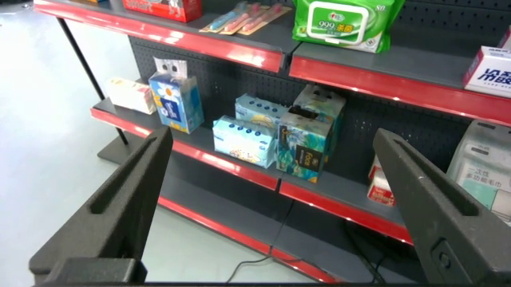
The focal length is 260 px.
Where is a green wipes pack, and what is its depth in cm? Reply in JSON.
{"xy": [341, 23], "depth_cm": 51.5}
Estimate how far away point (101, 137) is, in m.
1.60
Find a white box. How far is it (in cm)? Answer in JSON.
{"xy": [128, 92], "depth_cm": 98.2}
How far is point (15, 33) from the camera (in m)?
2.52
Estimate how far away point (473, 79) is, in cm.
42.6
